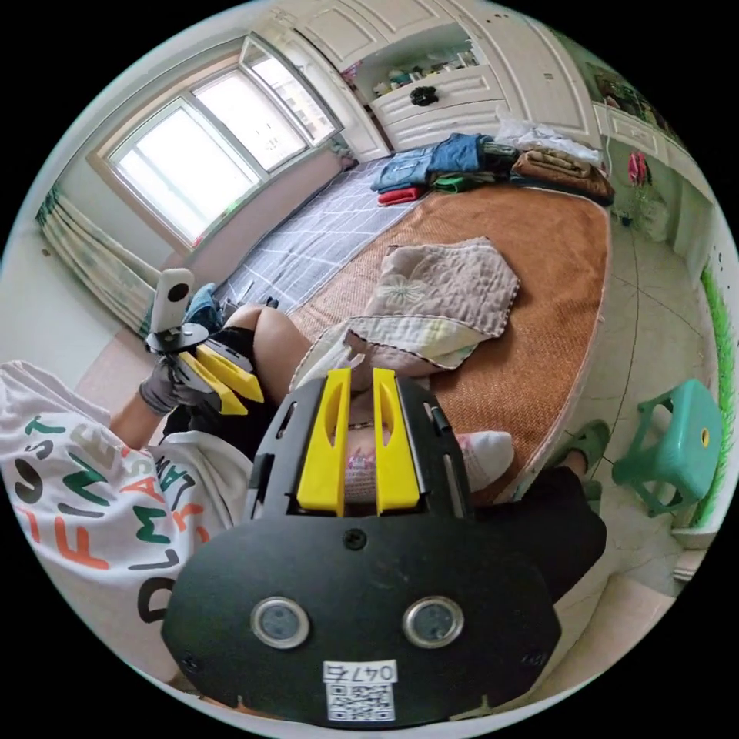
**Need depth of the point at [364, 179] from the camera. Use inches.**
~50.5 in.

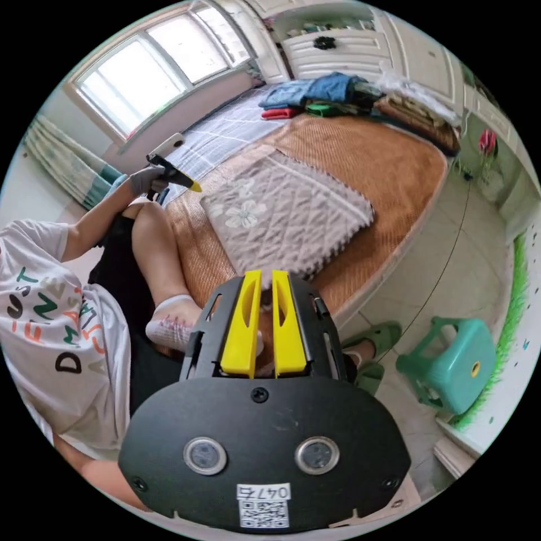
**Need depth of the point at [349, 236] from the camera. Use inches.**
~10.7 in.

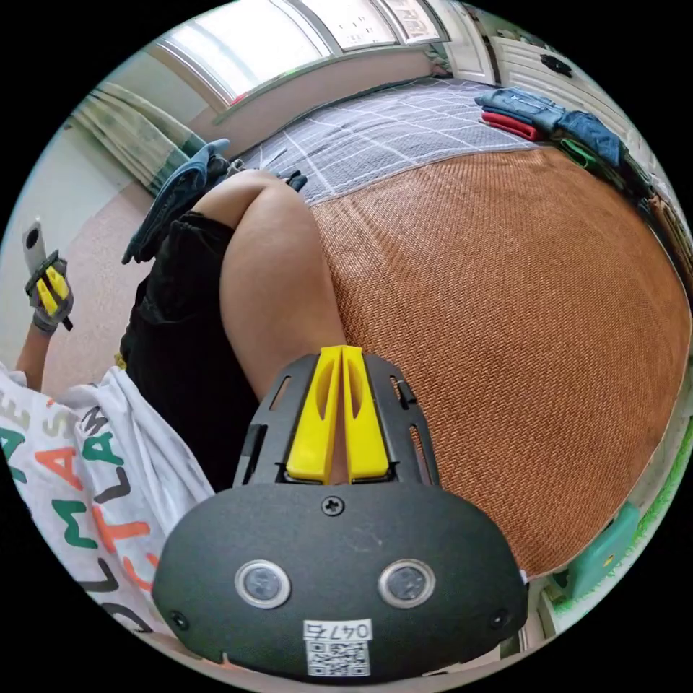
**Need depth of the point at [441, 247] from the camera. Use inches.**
~9.5 in.

